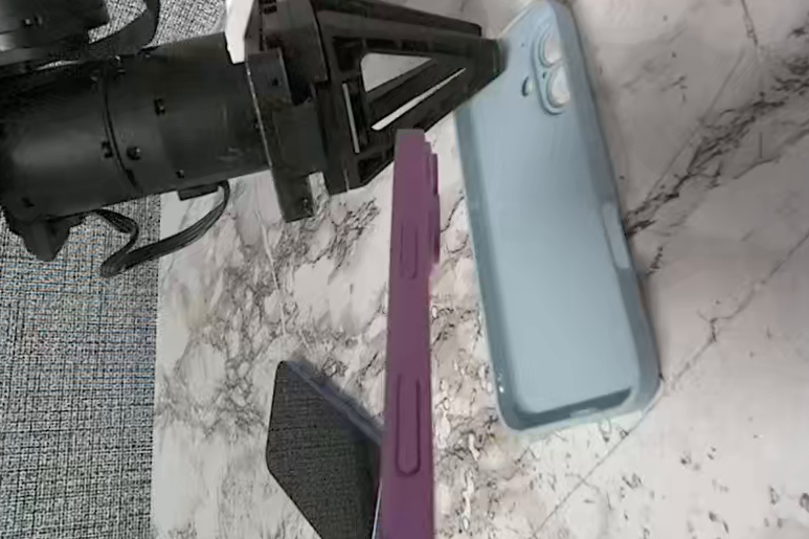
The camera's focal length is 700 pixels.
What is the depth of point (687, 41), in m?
0.227
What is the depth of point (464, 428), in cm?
30.8
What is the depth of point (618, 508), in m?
0.231
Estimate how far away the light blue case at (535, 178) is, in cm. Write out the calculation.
Actual size ~ 15.5 cm
Edge pixels: (505, 31), (585, 420)
Apparent size = sqrt((585 - 505)**2 + (420 - 31)**2) = 397 px
Distance from the camera = focal length * actual size / apparent size = 700 * 15.5 / 397 = 27.3 cm
